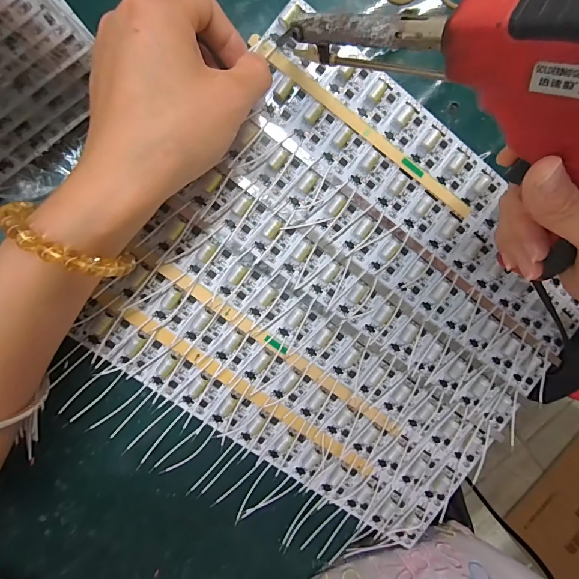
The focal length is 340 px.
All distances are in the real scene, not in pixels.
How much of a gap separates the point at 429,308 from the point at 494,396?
3.17 inches

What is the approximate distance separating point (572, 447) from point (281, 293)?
1212mm

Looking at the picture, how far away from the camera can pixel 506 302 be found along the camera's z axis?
0.23 metres

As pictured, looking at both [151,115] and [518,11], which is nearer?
[518,11]

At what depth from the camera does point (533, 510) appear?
1011 mm

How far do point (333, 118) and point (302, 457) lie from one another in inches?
8.74

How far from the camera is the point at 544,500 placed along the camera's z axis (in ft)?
3.27

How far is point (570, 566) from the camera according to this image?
89.4 centimetres

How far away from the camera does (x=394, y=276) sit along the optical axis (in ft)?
0.73

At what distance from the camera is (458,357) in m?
0.23

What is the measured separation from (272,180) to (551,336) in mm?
222

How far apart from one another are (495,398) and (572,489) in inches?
41.33

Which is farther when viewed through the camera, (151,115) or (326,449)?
(326,449)

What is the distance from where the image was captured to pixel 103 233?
0.462 ft

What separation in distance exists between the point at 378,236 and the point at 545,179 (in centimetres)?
10.5

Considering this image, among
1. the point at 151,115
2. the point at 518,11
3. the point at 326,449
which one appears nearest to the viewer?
the point at 518,11

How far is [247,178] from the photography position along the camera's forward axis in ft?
0.67

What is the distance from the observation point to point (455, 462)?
0.25 metres

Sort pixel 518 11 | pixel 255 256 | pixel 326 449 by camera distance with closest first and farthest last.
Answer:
1. pixel 518 11
2. pixel 255 256
3. pixel 326 449

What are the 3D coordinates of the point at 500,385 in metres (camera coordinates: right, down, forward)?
(0.149, 0.066, 0.240)

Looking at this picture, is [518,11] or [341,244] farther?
[341,244]

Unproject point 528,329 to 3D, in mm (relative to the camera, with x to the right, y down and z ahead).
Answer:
(169, 27, 236)

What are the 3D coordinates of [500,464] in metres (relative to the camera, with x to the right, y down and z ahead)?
(0.629, 0.513, 1.038)
